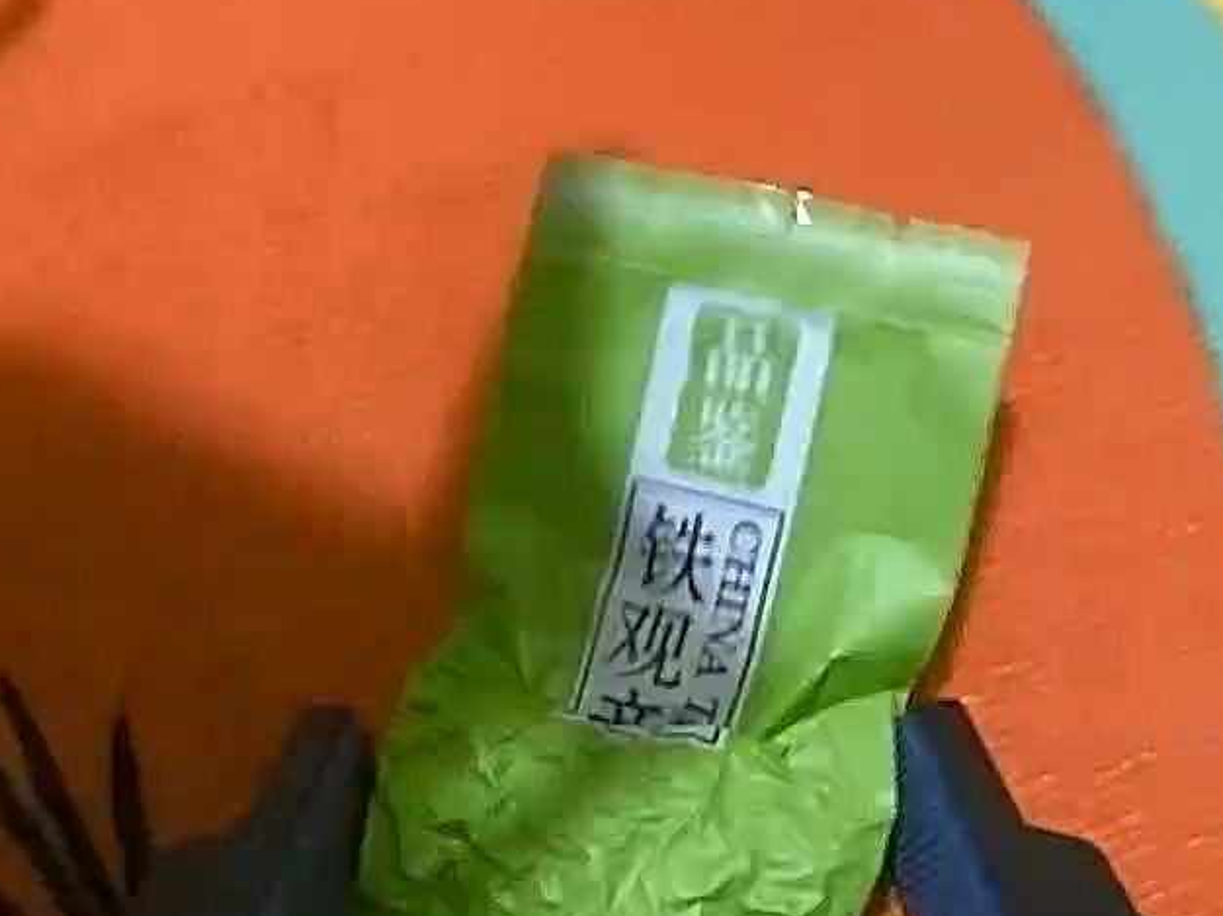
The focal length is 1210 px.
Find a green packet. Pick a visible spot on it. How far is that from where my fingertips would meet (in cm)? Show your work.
Where the fingertips would meet: pixel (634, 762), depth ≈ 12.9 cm
Green packet: pixel (630, 827), depth ≈ 11.6 cm
Forward = object depth − fingertip depth = 11.6 − 12.9 = -1.3 cm
Right of the fingertips ≈ -0.1 cm
Down from the fingertips ≈ 0.3 cm
Straight-line distance = √(forward² + right² + down²) = √((-1.3)² + (-0.1)² + 0.3²) = 1.3 cm
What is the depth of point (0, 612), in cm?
14.8
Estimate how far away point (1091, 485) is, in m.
0.15
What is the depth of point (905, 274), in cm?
11.9
